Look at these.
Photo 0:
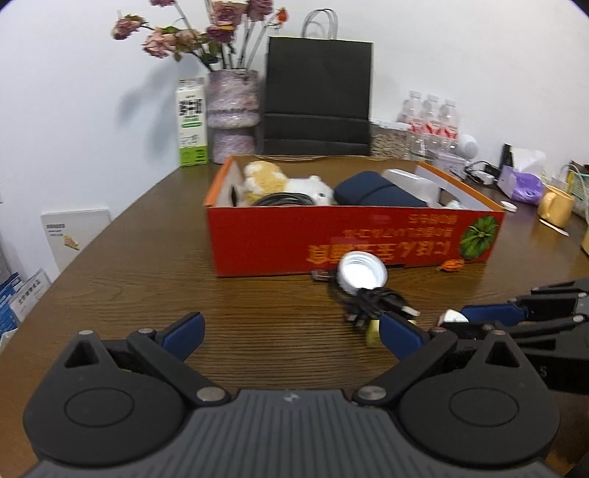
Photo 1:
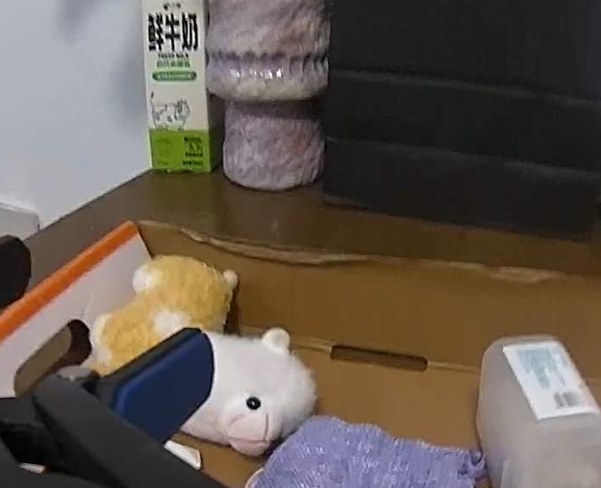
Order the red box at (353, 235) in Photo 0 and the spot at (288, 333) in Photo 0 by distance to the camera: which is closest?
The spot at (288, 333) in Photo 0
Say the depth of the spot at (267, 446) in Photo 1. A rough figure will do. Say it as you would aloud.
Twelve inches
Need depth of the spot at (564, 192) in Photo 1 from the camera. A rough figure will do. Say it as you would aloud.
Twenty inches
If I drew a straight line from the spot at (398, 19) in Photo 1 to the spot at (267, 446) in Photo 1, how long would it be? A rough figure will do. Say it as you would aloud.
Fifteen inches
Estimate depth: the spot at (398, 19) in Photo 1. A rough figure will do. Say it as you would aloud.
Twenty-one inches
